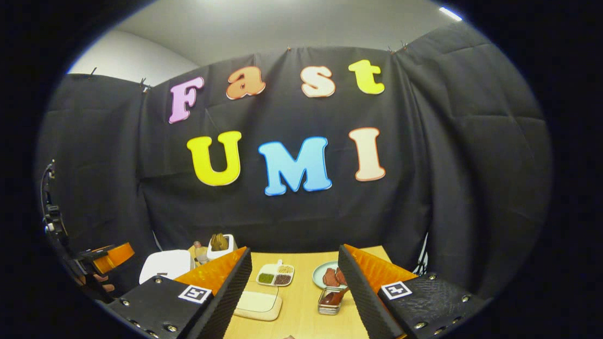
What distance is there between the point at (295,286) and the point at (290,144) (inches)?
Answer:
Approx. 29.7 inches
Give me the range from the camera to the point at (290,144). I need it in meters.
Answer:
Approx. 0.877 meters
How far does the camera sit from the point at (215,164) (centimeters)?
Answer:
Approx. 86.1 centimeters
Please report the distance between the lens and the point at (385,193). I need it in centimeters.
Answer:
Approx. 87.2 centimeters
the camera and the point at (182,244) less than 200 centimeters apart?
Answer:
Yes
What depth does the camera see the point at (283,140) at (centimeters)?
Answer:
Approx. 87.5 centimeters
